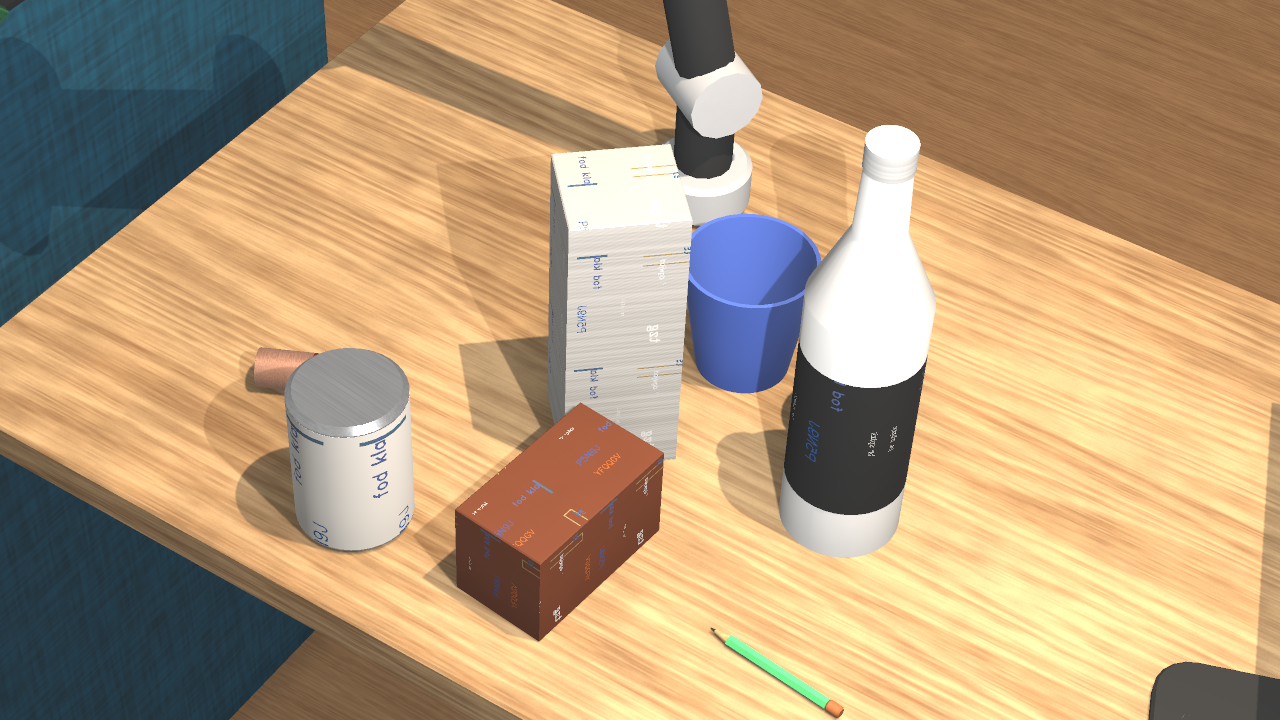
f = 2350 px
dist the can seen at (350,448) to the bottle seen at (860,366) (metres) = 0.30
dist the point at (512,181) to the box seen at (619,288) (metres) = 0.33
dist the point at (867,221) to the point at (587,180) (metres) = 0.18
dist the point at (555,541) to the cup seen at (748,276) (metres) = 0.29
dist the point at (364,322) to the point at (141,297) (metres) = 0.15
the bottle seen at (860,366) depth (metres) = 1.34
